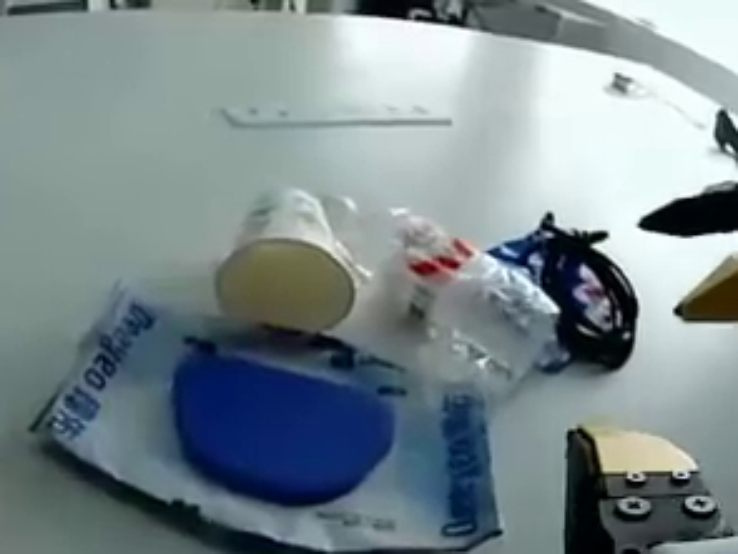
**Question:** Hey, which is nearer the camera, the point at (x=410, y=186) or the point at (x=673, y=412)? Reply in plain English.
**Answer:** It's the point at (x=673, y=412).

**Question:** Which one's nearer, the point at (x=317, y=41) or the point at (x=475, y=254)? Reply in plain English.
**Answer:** Looks like the point at (x=475, y=254).

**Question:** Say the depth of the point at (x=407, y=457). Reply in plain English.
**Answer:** Roughly 10.0 inches.

